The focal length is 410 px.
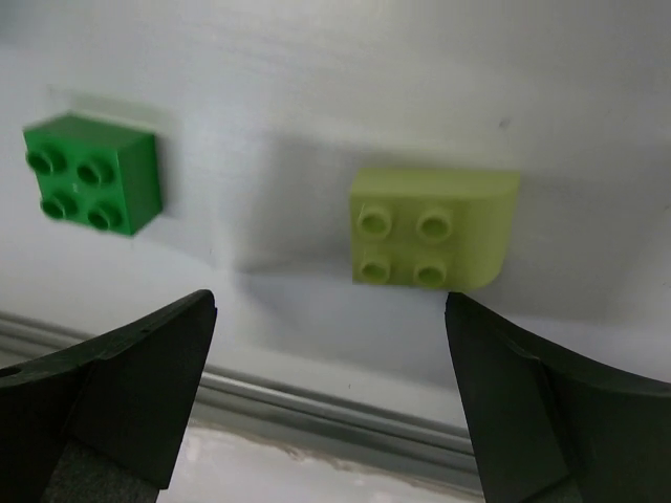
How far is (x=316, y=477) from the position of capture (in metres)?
0.224

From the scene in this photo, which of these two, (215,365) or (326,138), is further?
(215,365)

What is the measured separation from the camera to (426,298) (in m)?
0.149

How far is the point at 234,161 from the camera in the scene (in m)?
0.134

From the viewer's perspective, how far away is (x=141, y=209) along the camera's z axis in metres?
0.138

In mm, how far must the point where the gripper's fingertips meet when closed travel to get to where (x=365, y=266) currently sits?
34

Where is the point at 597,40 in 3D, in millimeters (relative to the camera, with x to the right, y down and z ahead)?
(61, -50, 98)

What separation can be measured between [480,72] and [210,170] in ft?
0.291

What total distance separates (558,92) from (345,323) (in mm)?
107

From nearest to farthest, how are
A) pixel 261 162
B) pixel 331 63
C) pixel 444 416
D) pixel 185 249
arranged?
pixel 331 63, pixel 261 162, pixel 185 249, pixel 444 416

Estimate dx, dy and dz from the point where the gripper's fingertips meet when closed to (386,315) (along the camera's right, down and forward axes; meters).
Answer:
(0.022, 0.007, 0.009)

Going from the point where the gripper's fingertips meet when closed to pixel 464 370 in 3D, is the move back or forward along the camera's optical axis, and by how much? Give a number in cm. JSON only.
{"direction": "back", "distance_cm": 2.4}

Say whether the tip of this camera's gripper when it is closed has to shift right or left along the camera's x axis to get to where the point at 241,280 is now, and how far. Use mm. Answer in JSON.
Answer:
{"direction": "left", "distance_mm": 35}

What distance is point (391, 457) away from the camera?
0.207 m

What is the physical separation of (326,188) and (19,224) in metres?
0.135

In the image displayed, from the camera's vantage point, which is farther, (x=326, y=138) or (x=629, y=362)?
(x=629, y=362)

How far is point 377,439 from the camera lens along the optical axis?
0.202m

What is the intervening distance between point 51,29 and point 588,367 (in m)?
0.168

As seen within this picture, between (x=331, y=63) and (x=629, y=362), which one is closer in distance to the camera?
(x=331, y=63)

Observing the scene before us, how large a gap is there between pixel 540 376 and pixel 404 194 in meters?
0.054

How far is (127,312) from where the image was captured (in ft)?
0.615

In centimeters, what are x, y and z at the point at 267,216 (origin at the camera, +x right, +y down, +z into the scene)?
(-2.7, -1.1, 14.4)

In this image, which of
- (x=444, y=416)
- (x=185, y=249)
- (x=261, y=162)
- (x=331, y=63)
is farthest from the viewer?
(x=444, y=416)

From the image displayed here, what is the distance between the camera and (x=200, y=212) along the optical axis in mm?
148

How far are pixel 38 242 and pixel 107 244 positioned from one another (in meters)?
0.035

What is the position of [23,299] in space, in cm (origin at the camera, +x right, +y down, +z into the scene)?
(-15.6, 2.5, 19.7)

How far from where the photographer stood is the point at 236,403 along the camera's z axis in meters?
0.211
